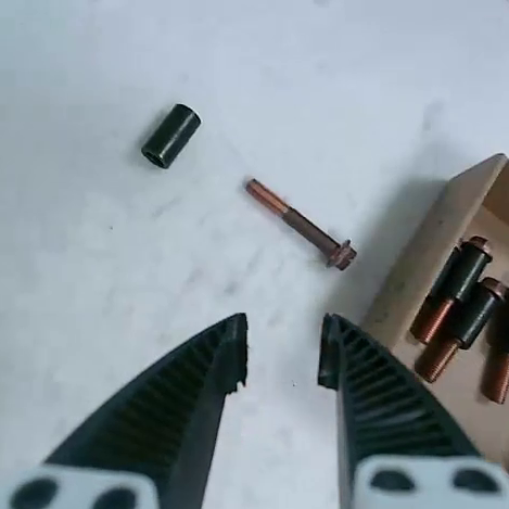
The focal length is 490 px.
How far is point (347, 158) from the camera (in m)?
0.307
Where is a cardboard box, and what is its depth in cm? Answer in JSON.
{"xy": [438, 244], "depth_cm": 26.5}
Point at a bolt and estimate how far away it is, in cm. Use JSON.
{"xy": [297, 225], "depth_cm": 28.4}
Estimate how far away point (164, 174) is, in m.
0.279
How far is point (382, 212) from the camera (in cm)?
30.7
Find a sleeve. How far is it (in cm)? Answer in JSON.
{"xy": [169, 135], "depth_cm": 26.9}
